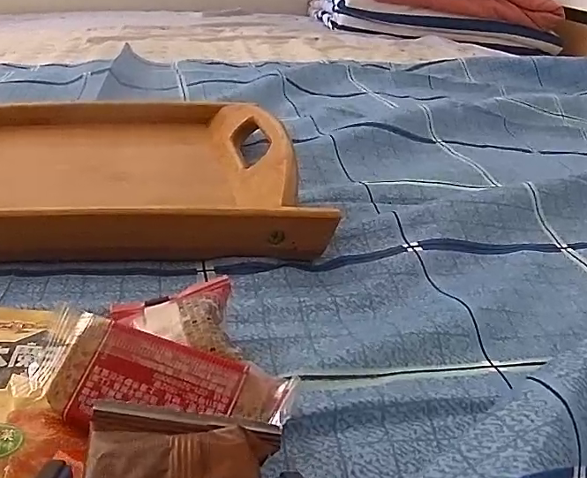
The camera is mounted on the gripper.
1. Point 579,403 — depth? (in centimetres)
around 18.1 cm
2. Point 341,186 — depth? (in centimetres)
around 40.5 cm
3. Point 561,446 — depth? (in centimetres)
around 16.6 cm
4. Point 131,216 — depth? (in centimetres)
around 28.9 cm
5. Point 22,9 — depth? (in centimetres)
around 157.2 cm
